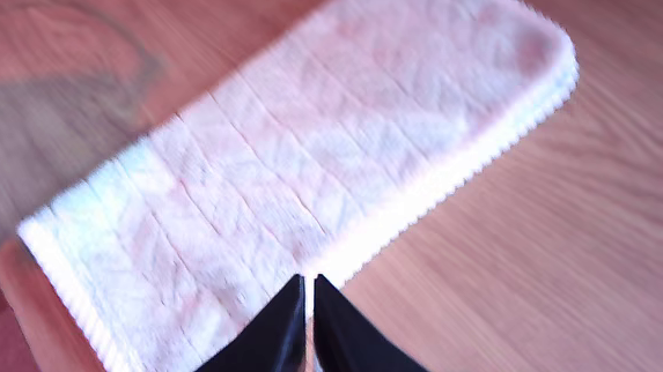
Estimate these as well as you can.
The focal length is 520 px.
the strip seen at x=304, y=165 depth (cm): 26.9
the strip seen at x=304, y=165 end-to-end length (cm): 27.9
